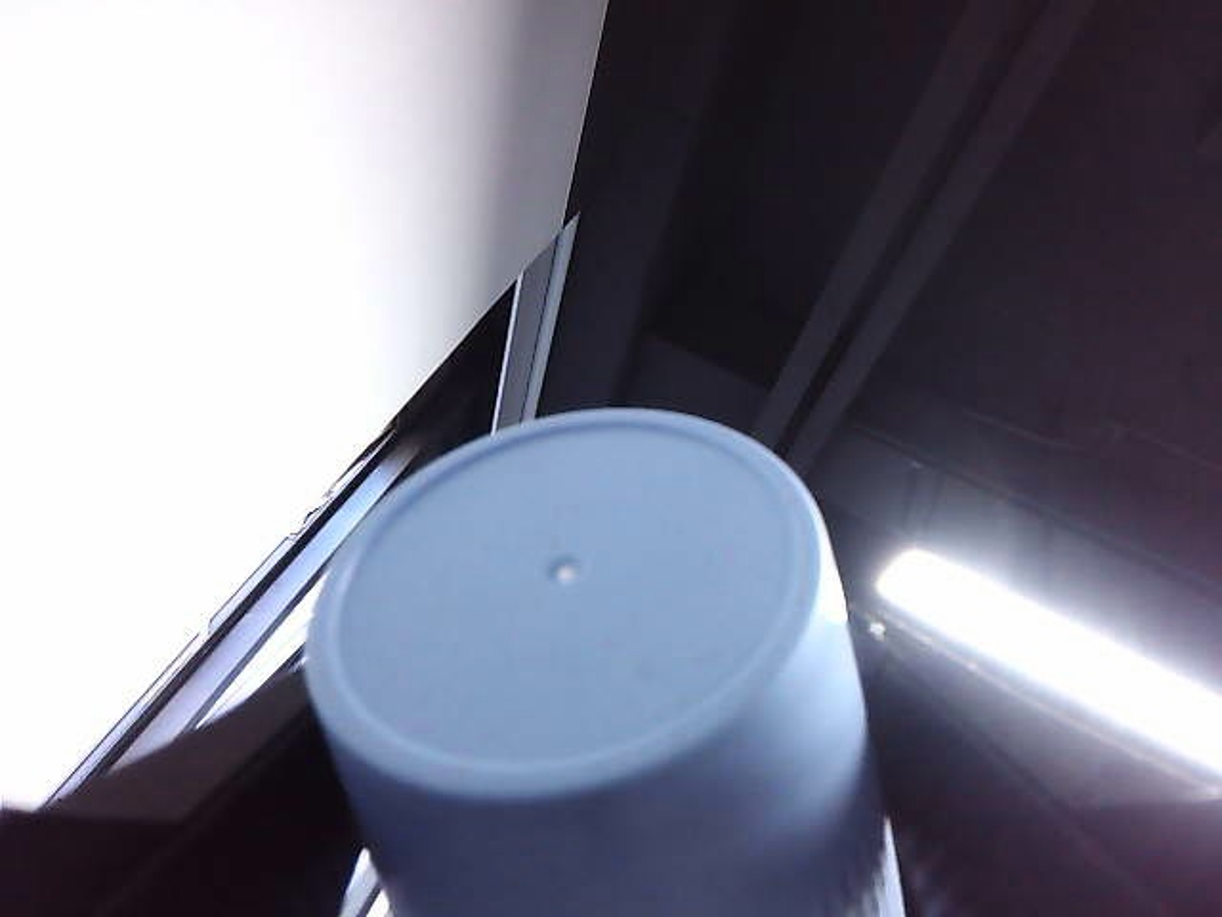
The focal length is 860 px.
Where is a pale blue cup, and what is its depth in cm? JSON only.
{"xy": [575, 612], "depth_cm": 8.8}
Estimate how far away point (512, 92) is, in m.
1.50
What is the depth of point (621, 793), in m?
0.07
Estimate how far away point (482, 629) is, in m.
0.09
